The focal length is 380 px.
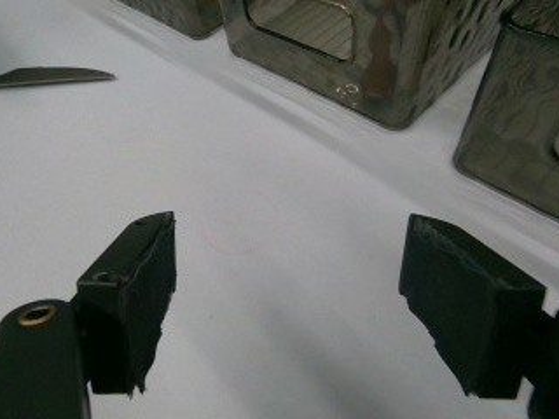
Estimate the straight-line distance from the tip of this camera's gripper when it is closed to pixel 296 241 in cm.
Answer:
7.3

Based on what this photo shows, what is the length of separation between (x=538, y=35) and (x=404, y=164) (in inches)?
3.17

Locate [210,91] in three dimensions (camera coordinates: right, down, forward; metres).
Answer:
(-0.048, -0.081, 0.259)

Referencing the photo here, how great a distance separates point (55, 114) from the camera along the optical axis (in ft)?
0.878

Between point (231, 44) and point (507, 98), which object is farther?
point (231, 44)

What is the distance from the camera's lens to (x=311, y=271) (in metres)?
0.175

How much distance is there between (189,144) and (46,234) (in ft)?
0.320

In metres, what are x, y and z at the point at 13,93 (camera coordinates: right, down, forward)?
(-0.217, -0.095, 0.292)

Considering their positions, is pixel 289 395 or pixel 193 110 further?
pixel 193 110

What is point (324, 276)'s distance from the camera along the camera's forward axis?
6.82 inches

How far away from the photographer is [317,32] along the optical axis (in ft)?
0.927

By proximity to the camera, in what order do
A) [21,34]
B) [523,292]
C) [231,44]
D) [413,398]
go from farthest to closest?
1. [21,34]
2. [231,44]
3. [413,398]
4. [523,292]

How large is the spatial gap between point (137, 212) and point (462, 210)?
16.6 cm

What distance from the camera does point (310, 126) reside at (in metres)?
0.229

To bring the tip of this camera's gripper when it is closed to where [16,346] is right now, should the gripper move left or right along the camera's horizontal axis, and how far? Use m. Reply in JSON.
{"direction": "left", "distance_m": 0.041}

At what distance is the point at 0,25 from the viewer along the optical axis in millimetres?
363

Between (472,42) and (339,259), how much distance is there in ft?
0.484

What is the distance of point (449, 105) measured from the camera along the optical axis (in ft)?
0.739

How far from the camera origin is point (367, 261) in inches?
6.92

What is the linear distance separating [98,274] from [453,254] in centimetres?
7.0

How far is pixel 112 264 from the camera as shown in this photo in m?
0.070

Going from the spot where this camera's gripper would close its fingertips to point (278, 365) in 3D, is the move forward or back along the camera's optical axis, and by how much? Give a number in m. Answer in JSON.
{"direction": "forward", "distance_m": 0.041}

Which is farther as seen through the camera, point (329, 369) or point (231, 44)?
point (231, 44)

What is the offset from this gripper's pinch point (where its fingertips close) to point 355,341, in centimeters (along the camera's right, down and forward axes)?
(3.0, 4.7, 4.3)

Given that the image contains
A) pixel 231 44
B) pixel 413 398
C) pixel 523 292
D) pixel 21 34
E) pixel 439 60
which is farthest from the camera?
pixel 21 34

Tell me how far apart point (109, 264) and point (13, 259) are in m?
0.172

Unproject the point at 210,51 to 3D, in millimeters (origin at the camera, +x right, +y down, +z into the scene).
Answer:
(-53, -122, 288)
